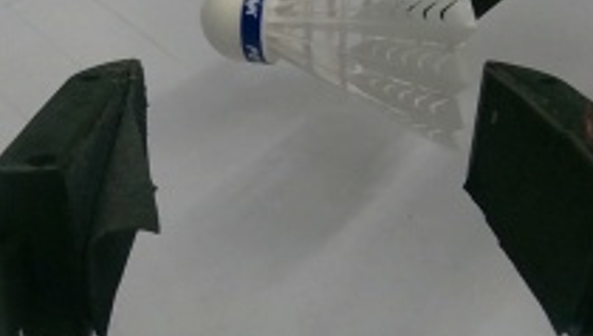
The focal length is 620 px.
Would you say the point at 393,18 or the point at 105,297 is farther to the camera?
the point at 393,18

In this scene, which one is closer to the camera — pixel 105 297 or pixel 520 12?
pixel 105 297

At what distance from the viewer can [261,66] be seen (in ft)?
0.825

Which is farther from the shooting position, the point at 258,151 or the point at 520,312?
the point at 258,151

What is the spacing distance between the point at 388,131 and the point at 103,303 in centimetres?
16.8

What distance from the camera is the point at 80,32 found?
0.248 m

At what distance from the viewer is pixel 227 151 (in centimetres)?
22.1

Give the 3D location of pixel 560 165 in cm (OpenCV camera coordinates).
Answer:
(3.6, 0.0, 8.5)

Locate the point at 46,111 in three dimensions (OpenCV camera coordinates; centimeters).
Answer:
(-3.6, -0.8, 8.7)

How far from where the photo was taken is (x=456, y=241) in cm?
21.1

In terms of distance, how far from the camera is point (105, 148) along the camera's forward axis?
0.088m

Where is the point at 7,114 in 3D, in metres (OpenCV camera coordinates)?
(-0.104, -0.019, 0.215)

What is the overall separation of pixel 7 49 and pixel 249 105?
0.098 metres

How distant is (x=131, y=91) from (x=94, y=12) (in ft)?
0.587

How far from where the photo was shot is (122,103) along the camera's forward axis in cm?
9.5

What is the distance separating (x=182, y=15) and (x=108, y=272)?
0.643ft

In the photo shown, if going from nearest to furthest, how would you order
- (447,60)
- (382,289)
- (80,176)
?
(80,176) < (447,60) < (382,289)

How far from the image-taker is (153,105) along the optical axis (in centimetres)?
22.9

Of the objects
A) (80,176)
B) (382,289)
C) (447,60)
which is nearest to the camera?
(80,176)

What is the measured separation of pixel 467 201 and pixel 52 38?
0.572 feet

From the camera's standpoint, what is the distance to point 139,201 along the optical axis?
3.68 inches

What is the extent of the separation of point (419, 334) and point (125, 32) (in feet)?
0.543

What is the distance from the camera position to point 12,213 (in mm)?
74
